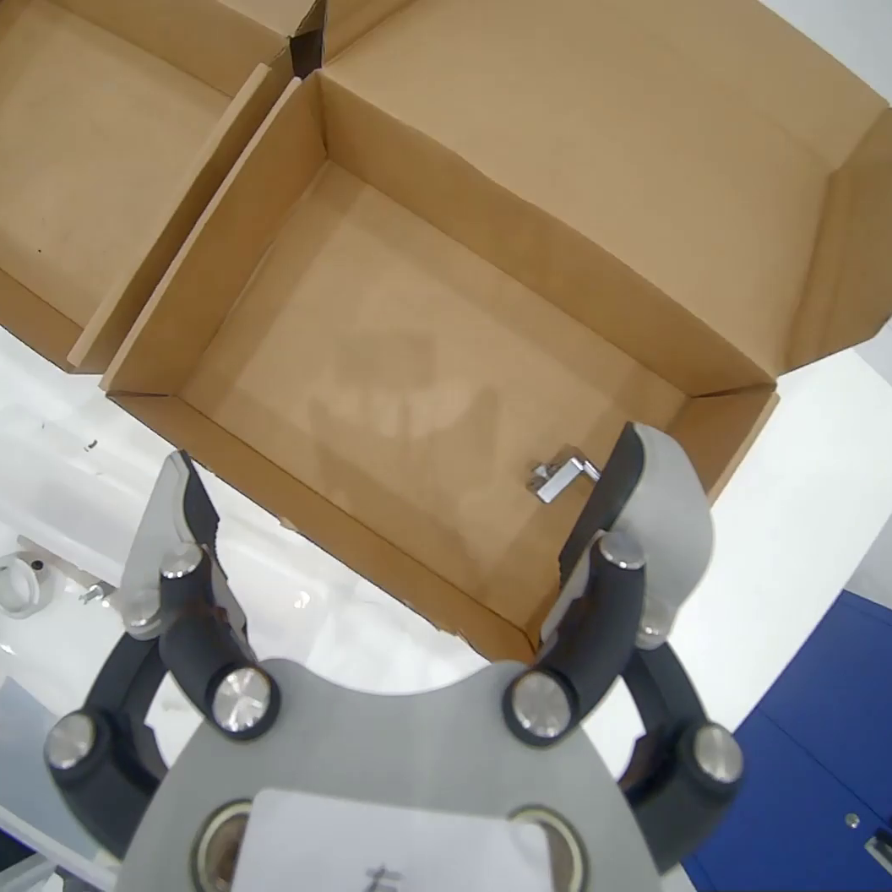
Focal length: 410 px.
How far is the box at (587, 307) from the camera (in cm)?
22.1
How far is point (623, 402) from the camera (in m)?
0.28
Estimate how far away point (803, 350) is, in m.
0.21
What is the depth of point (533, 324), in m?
0.28
